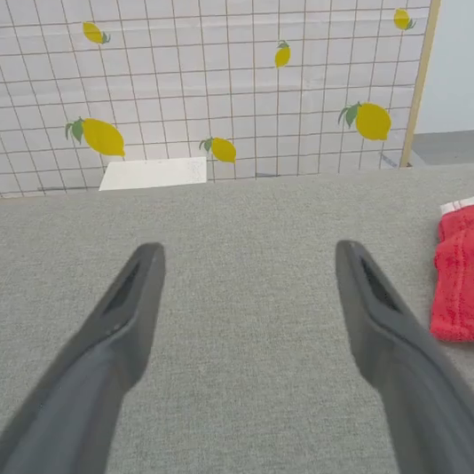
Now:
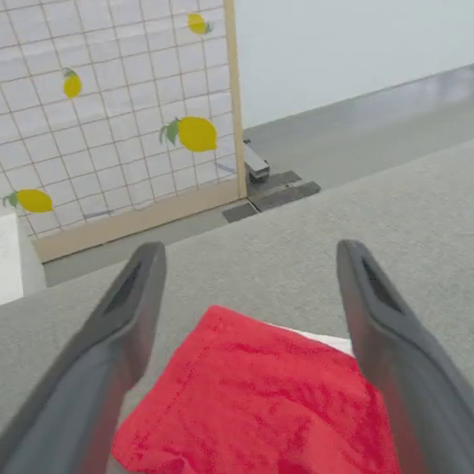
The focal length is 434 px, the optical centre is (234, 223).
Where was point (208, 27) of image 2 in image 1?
[410, 24]
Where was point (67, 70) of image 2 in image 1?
[283, 42]
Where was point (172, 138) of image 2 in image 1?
[350, 120]
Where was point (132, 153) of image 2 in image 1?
[312, 126]
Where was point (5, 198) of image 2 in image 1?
[202, 142]
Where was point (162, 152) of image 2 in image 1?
[337, 131]
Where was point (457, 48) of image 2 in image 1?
out of view
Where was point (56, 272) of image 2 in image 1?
hidden
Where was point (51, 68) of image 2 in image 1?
[271, 38]
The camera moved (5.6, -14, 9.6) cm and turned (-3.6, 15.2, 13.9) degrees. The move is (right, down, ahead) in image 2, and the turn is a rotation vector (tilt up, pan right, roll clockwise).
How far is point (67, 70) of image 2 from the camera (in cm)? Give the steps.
In image 1: (283, 42)
Lens distortion: small
Corrected for the turn = (283, 42) rotated by (3.6, -15.2, -13.9) degrees = (117, 13)
Disparity in y = 13 - 70 = -57 px
Pixels from centre = 13 - 223 = -210 px
Depth = (focal length * move down - pixels from centre * move ahead) / disparity = (434 * (-14) - (-210) * 9.6) / (-57) = (-6076 - (-2016)) / (-57) = -4060 / (-57) = 71.2 cm
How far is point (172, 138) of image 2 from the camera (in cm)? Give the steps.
In image 1: (350, 120)
Lens distortion: small
Corrected for the turn = (350, 120) rotated by (3.6, -15.2, -13.9) degrees = (203, 83)
Disparity in y = 83 - 138 = -55 px
Pixels from centre = 83 - 223 = -140 px
Depth = (focal length * move down - pixels from centre * move ahead) / disparity = (434 * (-14) - (-140) * 9.6) / (-55) = (-6076 - (-1344)) / (-55) = -4732 / (-55) = 86.0 cm
